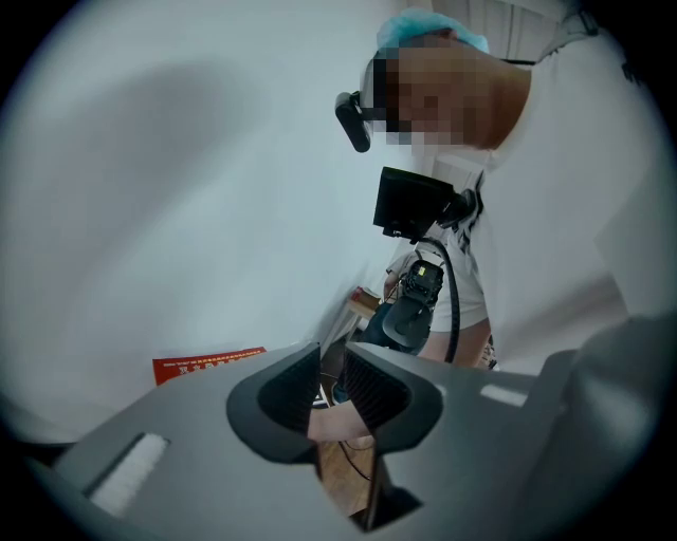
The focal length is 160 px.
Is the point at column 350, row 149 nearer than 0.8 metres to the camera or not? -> Yep
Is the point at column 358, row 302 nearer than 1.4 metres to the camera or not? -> Yep
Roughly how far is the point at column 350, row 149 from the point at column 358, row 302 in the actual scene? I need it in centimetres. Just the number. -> 81.8
